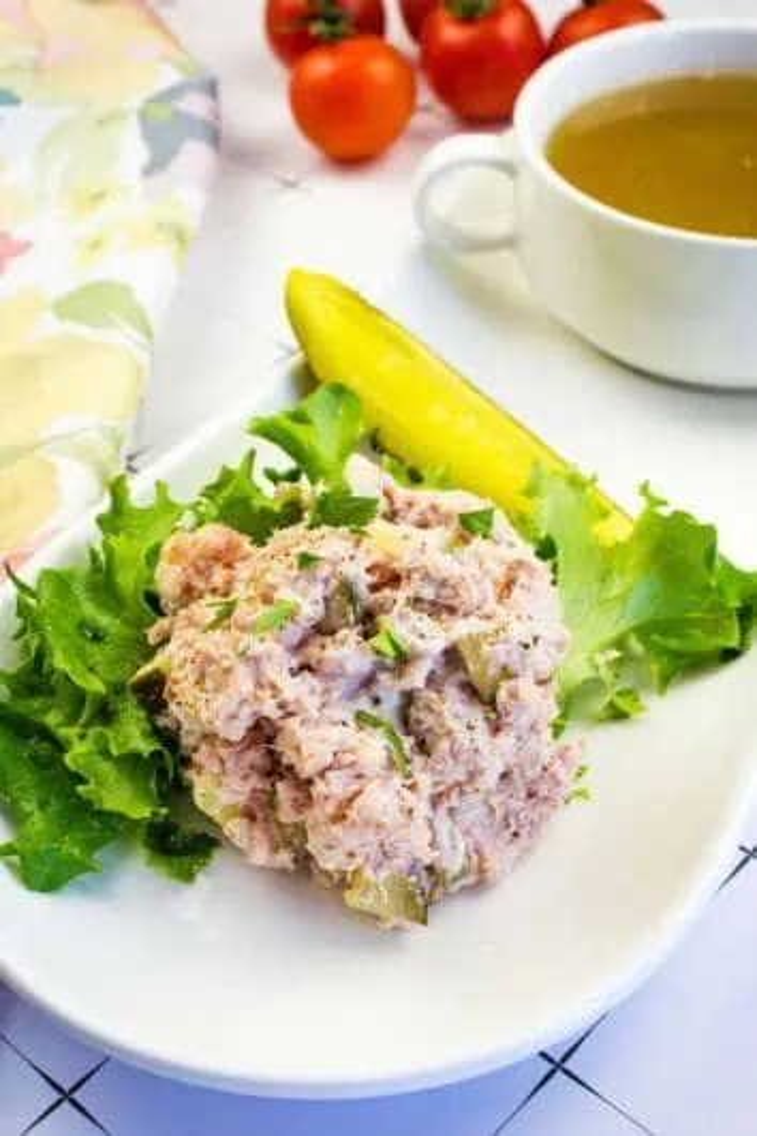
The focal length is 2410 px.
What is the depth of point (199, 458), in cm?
58.6
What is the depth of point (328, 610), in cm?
51.1
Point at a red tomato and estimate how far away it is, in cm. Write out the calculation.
Location: (353, 97)
Edges: (298, 125), (411, 67)
Size in pixels = √((411 - 298)² + (125 - 67)²) = 127 px
True size ≈ 4.0 cm
Distance from the camera = focal length · true size / size in pixels = 2410 · 4.0 / 127 = 75.9 cm
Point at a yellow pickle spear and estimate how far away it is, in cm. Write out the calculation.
Location: (420, 398)
Edges: (287, 292), (612, 540)
Size in pixels = √((612 - 287)² + (540 - 292)²) = 409 px
True size ≈ 10.3 cm
Distance from the camera = focal length · true size / size in pixels = 2410 · 10.3 / 409 = 60.7 cm
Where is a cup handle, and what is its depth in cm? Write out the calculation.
Location: (439, 172)
Edges: (454, 251), (467, 135)
Size in pixels = √((467 - 454)² + (251 - 135)²) = 117 px
True size ≈ 3.2 cm
Distance from the camera = focal length · true size / size in pixels = 2410 · 3.2 / 117 = 65.9 cm
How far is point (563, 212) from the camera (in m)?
0.62
